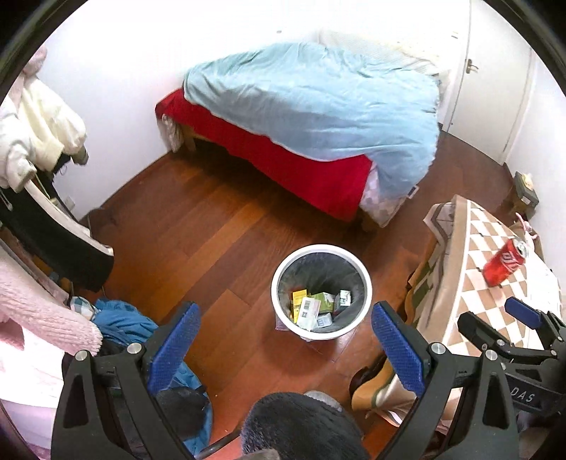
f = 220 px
Input: How far does the camera sit from the bed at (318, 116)? Give it in cm. Digits only.
Output: 59.2
Input: need width of the white round bin
Give it in cm. Digits only.
Output: 25.0
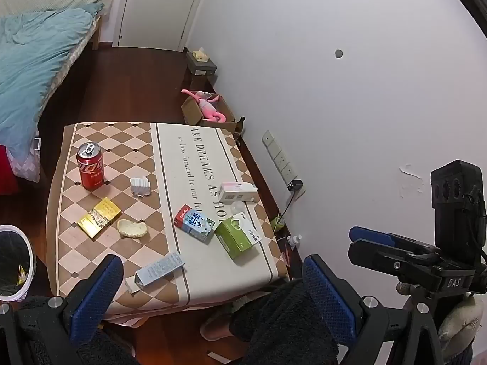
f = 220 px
Input: How far does the camera sit from the yellow box at (99, 218)? Give it in cm. Digits only.
Output: 44.9
